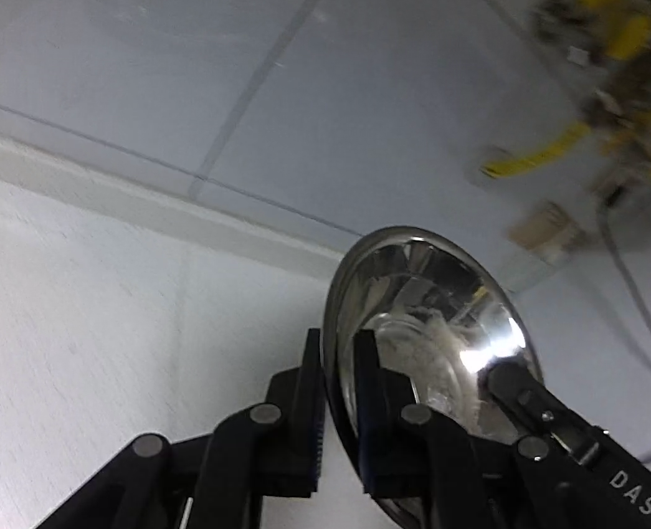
Which of pixel (473, 203) and pixel (136, 247) is at the greater distance from the camera?

Pixel (473, 203)

Is the shiny steel bowl near (429, 318) set back farther from the camera than pixel (138, 218)? Return a boolean.

False

Is the distance from the camera to pixel (276, 191) smaller than the distance from the camera to pixel (116, 303)? Return a boolean.

False

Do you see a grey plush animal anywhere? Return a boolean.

False

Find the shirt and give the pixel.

Not found

